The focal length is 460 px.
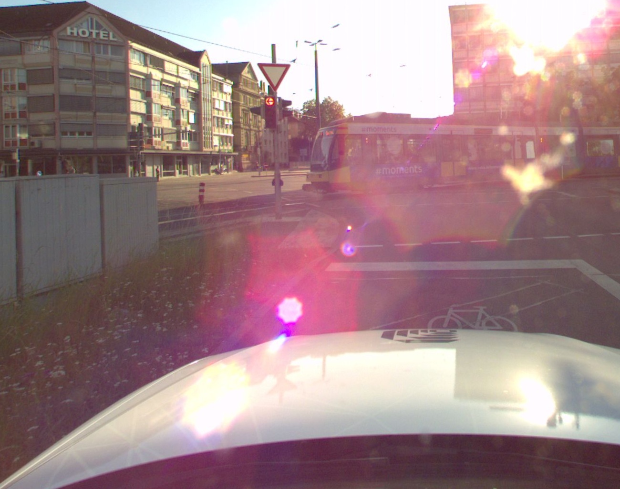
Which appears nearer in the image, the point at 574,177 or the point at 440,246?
the point at 440,246

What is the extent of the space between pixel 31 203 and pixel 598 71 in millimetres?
56168

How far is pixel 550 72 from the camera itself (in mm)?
46462

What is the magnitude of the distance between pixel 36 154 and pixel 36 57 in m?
10.4

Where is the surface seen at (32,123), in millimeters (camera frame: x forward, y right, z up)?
(56258, -29005, 13410)

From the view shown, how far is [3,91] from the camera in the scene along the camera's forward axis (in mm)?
56443

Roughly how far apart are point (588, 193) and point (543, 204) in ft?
12.6

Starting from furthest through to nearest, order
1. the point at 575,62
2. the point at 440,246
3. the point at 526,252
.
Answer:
the point at 575,62 > the point at 440,246 > the point at 526,252

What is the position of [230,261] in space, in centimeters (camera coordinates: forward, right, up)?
(601, -87, -17)

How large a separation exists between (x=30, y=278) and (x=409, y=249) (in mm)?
4978

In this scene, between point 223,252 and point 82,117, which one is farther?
point 82,117

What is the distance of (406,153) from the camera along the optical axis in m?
19.6

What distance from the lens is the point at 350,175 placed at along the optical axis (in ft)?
60.7

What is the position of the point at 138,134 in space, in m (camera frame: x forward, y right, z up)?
(56.04, -18.56, 12.44)

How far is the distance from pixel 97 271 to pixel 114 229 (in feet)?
2.94

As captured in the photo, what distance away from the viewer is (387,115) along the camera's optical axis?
19.2m

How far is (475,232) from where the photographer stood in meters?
8.97

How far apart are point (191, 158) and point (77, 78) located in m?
20.6

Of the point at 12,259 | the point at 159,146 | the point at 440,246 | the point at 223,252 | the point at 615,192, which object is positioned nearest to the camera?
the point at 12,259

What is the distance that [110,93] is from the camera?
56.8 m

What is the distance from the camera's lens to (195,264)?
5.92 meters

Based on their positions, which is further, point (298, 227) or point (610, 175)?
point (610, 175)

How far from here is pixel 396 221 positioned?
10.9 metres
